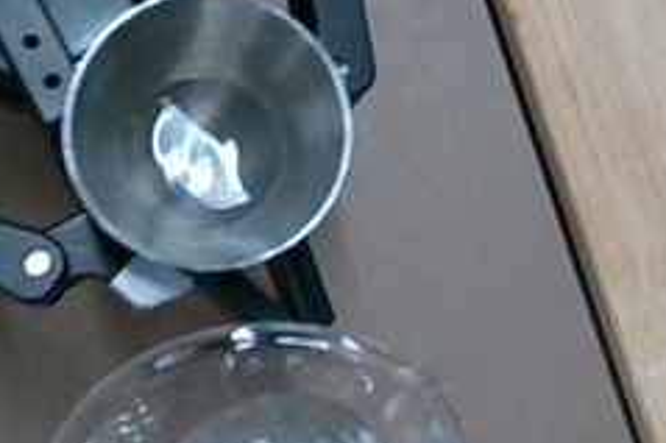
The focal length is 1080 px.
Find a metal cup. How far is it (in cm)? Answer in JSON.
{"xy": [207, 121], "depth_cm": 19.2}
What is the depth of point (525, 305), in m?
0.318
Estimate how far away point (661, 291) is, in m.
0.302
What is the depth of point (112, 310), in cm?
31.7
